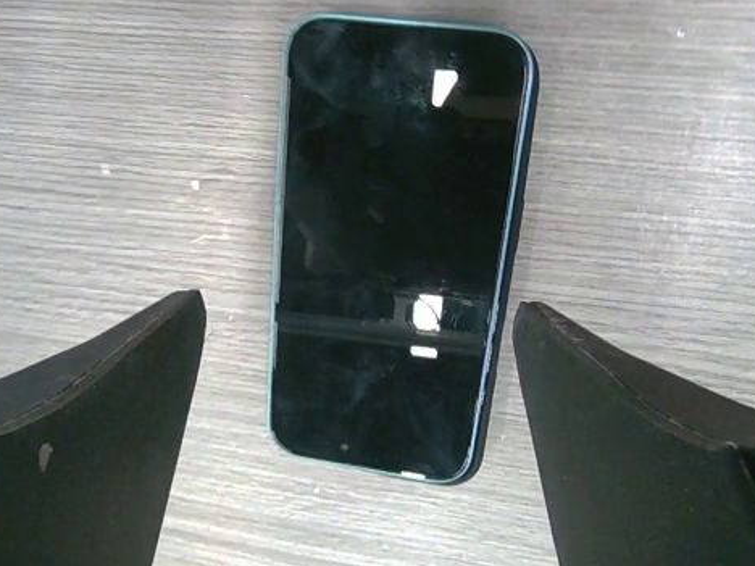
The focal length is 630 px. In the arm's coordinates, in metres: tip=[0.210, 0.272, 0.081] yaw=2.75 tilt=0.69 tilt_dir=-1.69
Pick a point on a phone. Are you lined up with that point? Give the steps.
Phone: pixel (397, 244)
Going straight down, the gripper lands at: (393, 267)
Error right in the picture ≈ 0.001 m
Error up in the picture ≈ 0.007 m
Picture right, in the arm's axes = (cos(yaw), sin(yaw)) = (cos(2.75), sin(2.75)) = (-0.924, 0.382)
Picture up, in the arm's axes = (-sin(yaw), cos(yaw)) = (-0.382, -0.924)
Move = error right × picture right + error up × picture up = 0.001 × (-0.924, 0.382) + 0.007 × (-0.382, -0.924) = (-0.004, -0.006) m
Target = tip + move = (0.210, 0.272) + (-0.004, -0.006) = (0.206, 0.266) m
Distance to move = √((-0.004)² + (-0.006)²) = 0.007 m
Lined up (within 0.02 m)? 0.007 < 0.02, so yes
